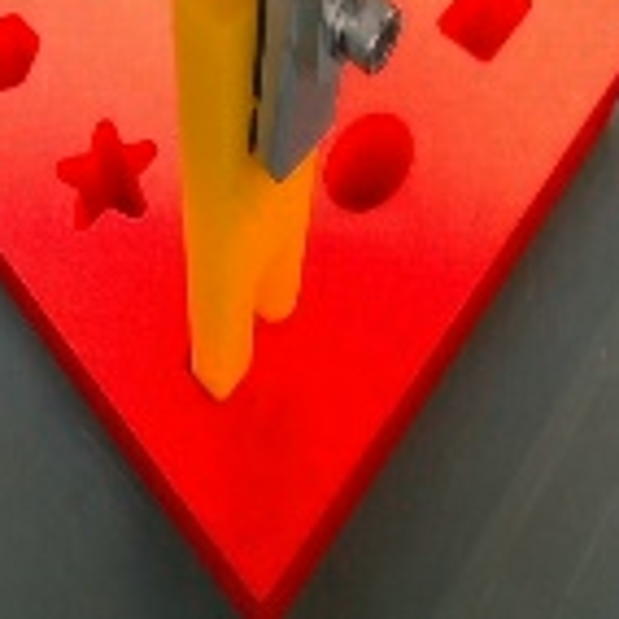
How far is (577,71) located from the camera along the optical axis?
0.904 ft

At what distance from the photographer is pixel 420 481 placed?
0.265m

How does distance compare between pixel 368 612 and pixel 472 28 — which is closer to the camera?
pixel 368 612

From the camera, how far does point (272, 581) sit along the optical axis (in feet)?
0.659

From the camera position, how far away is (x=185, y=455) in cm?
21.1

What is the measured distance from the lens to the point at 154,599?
24.2cm

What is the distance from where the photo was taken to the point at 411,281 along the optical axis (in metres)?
0.238

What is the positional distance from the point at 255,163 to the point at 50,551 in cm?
15.7

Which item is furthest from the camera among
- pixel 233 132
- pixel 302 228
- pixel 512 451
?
pixel 512 451

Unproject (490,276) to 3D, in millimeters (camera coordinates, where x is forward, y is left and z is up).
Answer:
(257, -64, 9)

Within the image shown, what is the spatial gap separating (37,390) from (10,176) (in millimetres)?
66

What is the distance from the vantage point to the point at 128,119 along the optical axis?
257 millimetres

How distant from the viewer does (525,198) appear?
0.253 m

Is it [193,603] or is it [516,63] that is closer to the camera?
[193,603]

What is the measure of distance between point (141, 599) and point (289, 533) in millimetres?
70

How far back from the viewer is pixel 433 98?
267 mm

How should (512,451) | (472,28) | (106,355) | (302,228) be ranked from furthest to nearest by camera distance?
(472,28)
(512,451)
(106,355)
(302,228)

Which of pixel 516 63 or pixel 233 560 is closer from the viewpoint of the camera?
pixel 233 560

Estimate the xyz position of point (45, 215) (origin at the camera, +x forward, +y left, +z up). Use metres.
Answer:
(0.239, 0.096, 0.025)

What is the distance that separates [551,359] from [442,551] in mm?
75

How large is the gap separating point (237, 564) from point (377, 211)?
0.340 ft

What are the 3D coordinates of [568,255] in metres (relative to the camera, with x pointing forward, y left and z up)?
(0.304, -0.108, 0.018)

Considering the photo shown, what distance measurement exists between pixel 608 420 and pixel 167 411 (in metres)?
0.168
